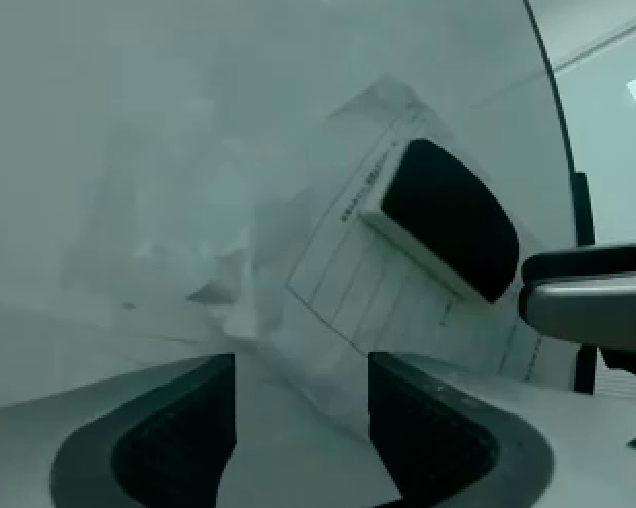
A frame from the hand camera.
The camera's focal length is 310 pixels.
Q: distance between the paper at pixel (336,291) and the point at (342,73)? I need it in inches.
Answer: 5.3
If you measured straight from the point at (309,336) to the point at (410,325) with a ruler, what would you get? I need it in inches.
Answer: 2.6
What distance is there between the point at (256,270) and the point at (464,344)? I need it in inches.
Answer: 6.0
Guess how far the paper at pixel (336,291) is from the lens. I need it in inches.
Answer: 6.4
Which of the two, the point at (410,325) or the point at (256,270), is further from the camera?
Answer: point at (410,325)
